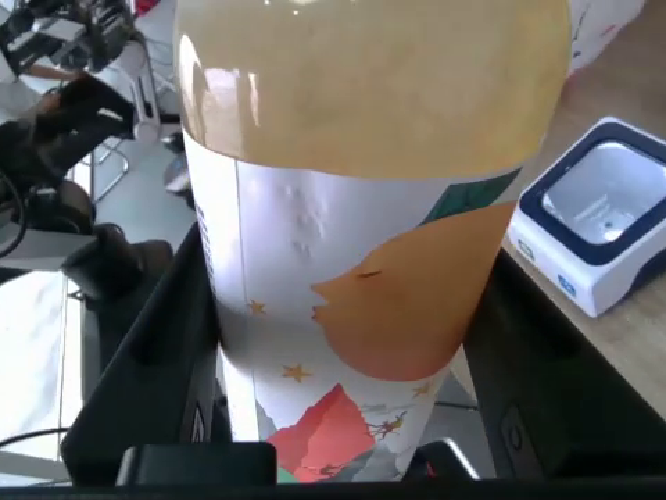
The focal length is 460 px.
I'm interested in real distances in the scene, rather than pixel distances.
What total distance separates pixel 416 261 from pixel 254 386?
49 mm

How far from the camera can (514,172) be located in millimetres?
74

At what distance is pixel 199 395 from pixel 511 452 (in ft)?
0.189

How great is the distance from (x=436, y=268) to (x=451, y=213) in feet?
0.036

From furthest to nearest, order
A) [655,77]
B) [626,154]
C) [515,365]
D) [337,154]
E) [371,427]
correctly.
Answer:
1. [655,77]
2. [626,154]
3. [371,427]
4. [515,365]
5. [337,154]

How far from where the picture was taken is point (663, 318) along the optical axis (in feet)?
1.120

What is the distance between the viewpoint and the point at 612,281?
1.060ft

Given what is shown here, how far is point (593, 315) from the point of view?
1.121 ft

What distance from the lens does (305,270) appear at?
7.5 centimetres

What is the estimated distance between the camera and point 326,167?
0.064 m

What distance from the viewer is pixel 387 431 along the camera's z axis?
0.111 meters

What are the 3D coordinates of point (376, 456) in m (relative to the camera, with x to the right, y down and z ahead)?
(0.011, 0.054, 0.119)

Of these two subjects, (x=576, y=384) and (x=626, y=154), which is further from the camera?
(x=626, y=154)

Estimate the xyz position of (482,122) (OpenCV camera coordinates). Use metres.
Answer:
(0.021, -0.018, 0.066)

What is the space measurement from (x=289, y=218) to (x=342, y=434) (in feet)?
0.211

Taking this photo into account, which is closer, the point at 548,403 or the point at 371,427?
the point at 548,403

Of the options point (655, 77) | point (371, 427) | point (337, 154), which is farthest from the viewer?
point (655, 77)

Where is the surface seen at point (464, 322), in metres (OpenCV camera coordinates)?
(0.027, 0.015, 0.096)

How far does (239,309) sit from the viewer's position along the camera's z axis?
85 millimetres

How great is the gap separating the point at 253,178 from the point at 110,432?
4.3 cm

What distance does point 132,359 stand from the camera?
7.6cm

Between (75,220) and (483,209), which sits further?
(75,220)

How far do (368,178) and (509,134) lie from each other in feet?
0.073
